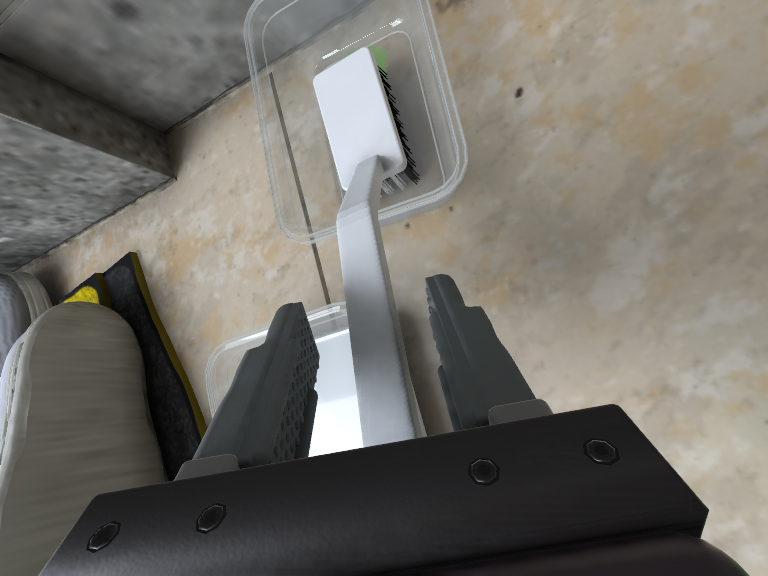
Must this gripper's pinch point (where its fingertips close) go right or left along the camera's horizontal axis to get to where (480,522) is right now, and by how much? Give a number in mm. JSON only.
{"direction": "right", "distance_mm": 19}

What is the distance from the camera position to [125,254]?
1.168ft

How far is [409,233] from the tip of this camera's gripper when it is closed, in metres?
0.112

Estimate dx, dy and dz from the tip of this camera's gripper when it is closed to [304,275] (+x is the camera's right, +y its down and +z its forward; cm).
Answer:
(-5.4, -2.2, 12.7)

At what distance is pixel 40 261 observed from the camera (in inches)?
16.04

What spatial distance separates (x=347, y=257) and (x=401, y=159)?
85mm

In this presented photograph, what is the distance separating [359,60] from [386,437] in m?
0.219

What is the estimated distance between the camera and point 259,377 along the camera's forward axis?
0.346ft

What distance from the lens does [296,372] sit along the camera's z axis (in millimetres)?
122

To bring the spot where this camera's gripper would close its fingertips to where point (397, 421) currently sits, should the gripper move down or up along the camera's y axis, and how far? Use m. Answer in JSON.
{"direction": "down", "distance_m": 0.035}

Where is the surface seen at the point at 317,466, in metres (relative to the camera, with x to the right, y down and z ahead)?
(-0.011, 0.030, 0.063)

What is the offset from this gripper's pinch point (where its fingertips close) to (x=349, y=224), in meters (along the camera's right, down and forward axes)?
(-0.010, -0.042, 0.016)

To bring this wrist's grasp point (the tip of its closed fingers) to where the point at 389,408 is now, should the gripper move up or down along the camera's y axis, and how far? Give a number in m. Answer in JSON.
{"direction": "down", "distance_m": 0.031}

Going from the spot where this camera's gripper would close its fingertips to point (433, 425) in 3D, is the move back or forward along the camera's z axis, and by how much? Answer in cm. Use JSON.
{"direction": "forward", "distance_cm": 8.4}

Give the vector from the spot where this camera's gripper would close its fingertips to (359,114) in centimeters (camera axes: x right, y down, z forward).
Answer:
(-0.9, -11.9, 7.5)

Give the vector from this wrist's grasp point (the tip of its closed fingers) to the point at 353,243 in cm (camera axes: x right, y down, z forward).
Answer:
(-0.8, -3.2, 1.2)

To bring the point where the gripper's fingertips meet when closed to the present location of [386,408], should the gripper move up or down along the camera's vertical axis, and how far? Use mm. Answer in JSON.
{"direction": "down", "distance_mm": 31}

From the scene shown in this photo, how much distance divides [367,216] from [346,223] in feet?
0.036

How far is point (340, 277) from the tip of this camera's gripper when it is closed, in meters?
0.120

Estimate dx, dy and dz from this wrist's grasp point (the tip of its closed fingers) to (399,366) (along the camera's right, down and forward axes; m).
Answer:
(0.012, 0.017, -0.014)
